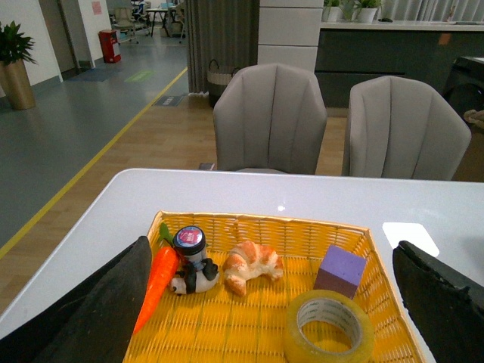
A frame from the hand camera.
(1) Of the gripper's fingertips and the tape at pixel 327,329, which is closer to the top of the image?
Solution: The gripper's fingertips.
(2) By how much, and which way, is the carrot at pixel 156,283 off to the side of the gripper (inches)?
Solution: Left: 5 in.
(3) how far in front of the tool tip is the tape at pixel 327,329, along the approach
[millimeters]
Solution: 190 mm.
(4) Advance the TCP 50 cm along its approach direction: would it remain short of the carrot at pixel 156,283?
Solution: No.
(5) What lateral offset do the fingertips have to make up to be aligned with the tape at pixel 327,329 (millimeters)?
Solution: Right: 115 mm.
